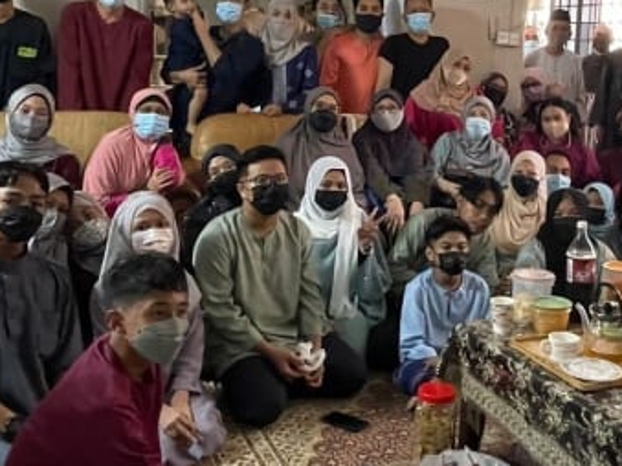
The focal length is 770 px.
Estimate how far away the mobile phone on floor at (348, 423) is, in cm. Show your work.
Opposite edges: (325, 414), (367, 428)
Actual size ≈ 16.4 cm
Size in pixels = √((367 - 325)² + (428 - 414)²) = 44 px
Depth = focal length · actual size / size in pixels = 770 · 16.4 / 44 = 287.0 cm
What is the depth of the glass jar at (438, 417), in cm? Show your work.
Opposite edges: (435, 378), (435, 454)
Actual size ≈ 22.1 cm
Size in pixels = 454 - 378 = 76 px
Depth = focal length · actual size / size in pixels = 770 · 22.1 / 76 = 223.9 cm
